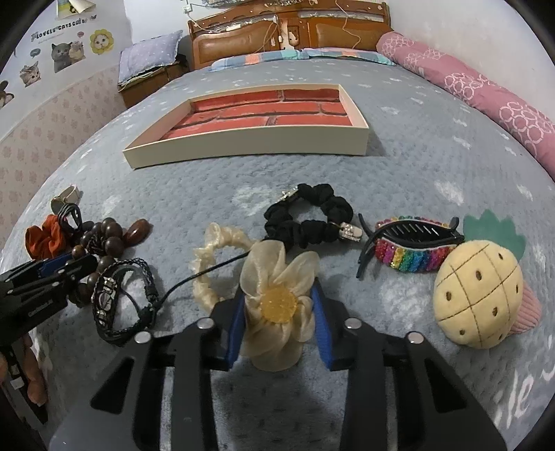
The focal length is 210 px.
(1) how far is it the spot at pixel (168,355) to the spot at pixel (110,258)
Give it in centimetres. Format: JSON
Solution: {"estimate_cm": 13.3}
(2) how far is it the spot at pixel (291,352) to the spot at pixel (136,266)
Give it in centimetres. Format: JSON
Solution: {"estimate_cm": 13.2}
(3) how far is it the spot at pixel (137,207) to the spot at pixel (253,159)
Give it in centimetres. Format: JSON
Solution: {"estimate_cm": 14.4}
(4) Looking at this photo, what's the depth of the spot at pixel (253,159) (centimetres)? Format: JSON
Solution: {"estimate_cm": 22.9}
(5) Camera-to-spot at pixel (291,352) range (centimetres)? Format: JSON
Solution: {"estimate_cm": 9.6}
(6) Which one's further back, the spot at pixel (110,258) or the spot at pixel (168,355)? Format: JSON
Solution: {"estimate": "spot at pixel (110,258)"}
